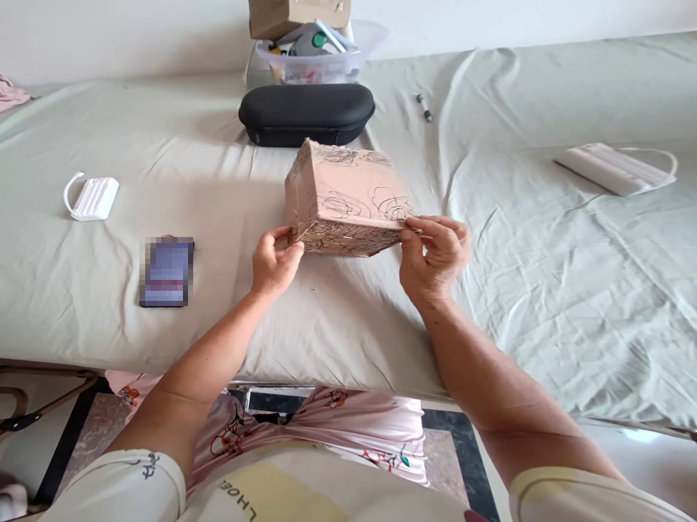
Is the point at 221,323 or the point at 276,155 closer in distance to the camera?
the point at 221,323

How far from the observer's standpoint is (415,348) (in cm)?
37.2

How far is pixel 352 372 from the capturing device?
33.6 centimetres

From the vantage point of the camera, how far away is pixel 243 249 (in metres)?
0.383

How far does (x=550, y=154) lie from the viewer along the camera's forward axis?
647mm

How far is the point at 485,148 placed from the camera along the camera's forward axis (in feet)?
2.073

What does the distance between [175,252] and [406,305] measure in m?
0.399

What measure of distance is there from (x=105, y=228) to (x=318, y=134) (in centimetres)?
52.4

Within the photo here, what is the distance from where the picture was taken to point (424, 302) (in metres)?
0.341

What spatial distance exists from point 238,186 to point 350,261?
32.3cm

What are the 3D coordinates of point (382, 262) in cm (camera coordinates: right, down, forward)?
(5.0, 0.4, 43.7)

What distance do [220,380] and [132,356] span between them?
0.509ft

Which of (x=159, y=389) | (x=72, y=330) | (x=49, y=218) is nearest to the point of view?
(x=159, y=389)

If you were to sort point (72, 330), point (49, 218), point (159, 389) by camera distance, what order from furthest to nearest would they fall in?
point (49, 218) > point (72, 330) > point (159, 389)

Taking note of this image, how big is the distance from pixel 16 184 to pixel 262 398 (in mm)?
1081

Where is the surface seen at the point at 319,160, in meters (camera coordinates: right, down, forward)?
(-0.040, -0.186, 0.328)

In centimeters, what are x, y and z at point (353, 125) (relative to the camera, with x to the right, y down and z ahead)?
(0.5, -37.7, 52.2)

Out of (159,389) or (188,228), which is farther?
(188,228)

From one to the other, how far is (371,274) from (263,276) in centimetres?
19.0

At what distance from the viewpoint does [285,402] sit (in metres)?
0.691

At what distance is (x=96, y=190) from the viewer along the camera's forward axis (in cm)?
34.2

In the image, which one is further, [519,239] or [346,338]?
[519,239]

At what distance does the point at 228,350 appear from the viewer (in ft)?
0.845
